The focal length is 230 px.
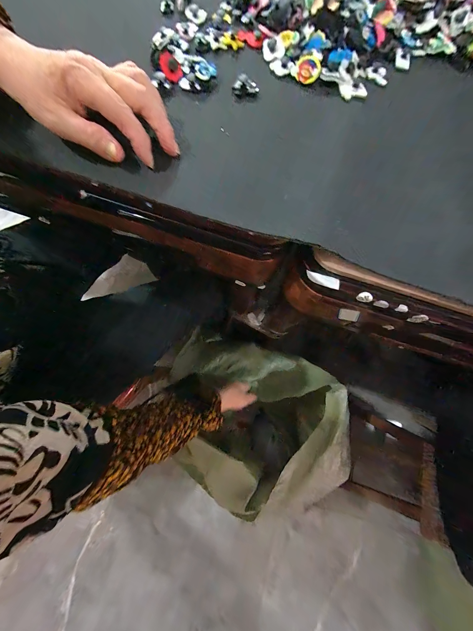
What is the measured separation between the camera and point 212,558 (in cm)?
77.5

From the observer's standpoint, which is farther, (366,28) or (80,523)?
(80,523)

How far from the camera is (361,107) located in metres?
0.27

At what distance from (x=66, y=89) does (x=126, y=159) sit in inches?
2.32

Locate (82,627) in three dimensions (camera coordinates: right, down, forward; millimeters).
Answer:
(-523, 1058, 789)

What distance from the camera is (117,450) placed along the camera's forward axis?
264mm

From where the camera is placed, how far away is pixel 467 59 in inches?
11.34

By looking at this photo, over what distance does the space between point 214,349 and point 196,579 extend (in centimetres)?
78.9

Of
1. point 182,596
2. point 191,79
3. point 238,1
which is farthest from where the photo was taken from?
point 182,596

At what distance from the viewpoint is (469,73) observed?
287mm

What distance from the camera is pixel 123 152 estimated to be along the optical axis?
0.22 meters

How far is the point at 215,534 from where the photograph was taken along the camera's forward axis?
2.541ft

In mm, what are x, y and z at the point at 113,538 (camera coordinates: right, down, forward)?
(-416, 755, 786)

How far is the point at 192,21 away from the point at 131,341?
0.51m

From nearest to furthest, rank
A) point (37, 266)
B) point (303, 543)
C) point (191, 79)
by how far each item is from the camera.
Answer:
point (191, 79) → point (37, 266) → point (303, 543)

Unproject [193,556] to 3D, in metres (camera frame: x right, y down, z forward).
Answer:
(-0.146, 0.820, 0.794)

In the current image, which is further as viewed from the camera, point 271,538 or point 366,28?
point 271,538

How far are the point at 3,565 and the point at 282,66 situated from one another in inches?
53.97

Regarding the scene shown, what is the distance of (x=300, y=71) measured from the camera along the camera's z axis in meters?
0.27

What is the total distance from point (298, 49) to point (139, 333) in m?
0.52

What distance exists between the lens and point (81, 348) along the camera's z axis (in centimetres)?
46.7

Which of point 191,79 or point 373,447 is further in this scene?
point 373,447

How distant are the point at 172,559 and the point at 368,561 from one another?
68.1cm
